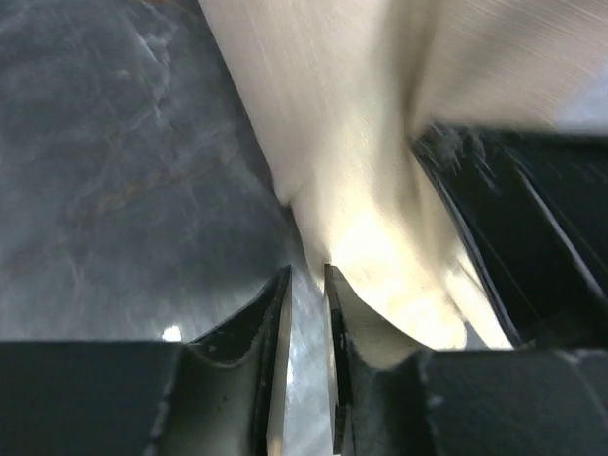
Question: Along the viewing direction, how far away is the napkin @ x=355, y=187 in metres? Leave out the unit.
Answer: 0.141

Question: Depth reading at the spot at pixel x=176, y=7 in metres? Leave out the unit.
Answer: 0.094

Question: How far is the spot at pixel x=263, y=305 from where the picture was taken in metres? Leave out the unit.
Answer: 0.105

Question: Relative to the camera, is the spot at pixel x=572, y=199 farther off than the spot at pixel x=323, y=250?
Answer: No.

Question: Of the two, the spot at pixel x=26, y=72 and the spot at pixel x=81, y=413, which one is farther back?
Answer: spot at pixel x=26, y=72

Question: Camera distance of the spot at pixel x=584, y=285 in metres? Leave out the unit.
Answer: 0.093

